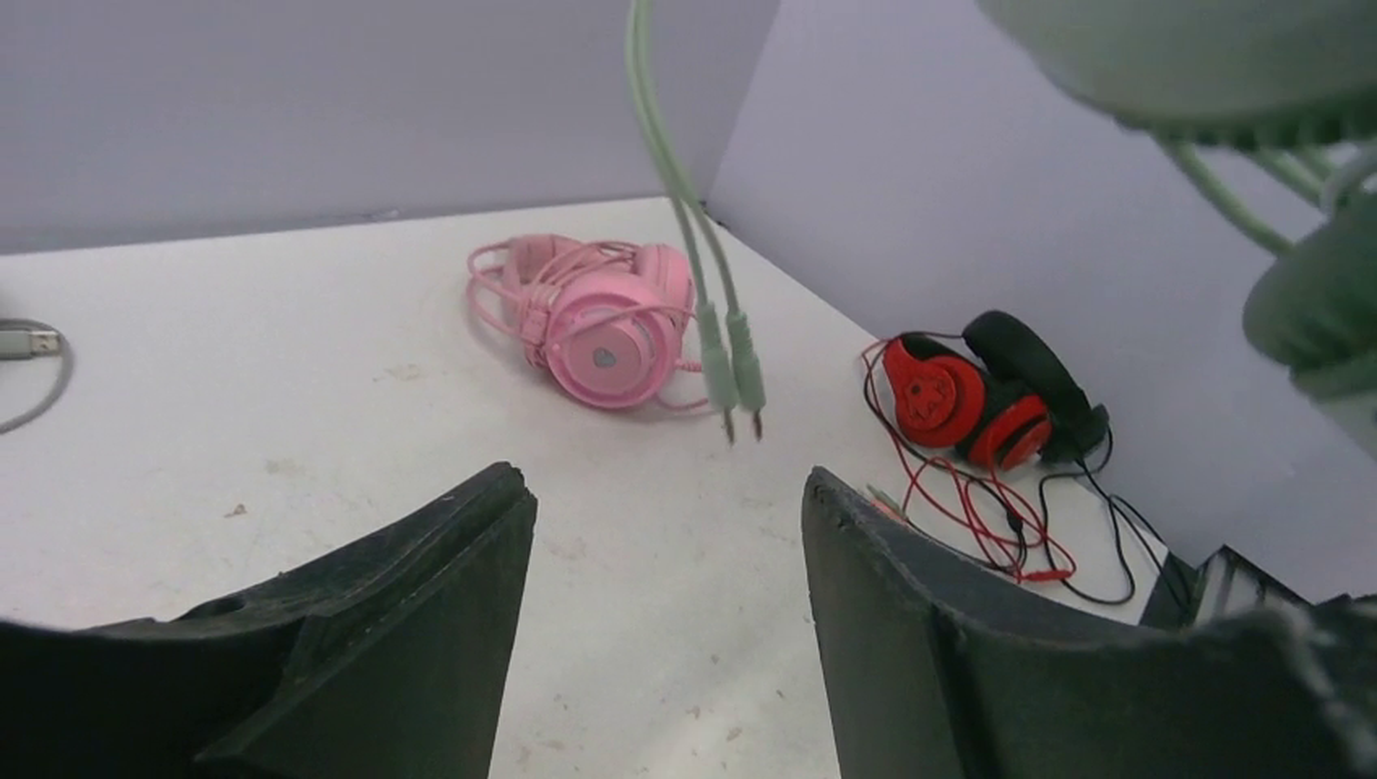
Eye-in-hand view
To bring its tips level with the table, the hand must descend 24.9cm.
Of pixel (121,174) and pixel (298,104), pixel (121,174) is lower.
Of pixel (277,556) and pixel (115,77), pixel (277,556) is lower.
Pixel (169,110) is 9.9cm above the table.
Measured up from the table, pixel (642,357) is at 6.5cm.
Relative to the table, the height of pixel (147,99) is 10.7cm.
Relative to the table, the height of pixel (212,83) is 12.1cm.
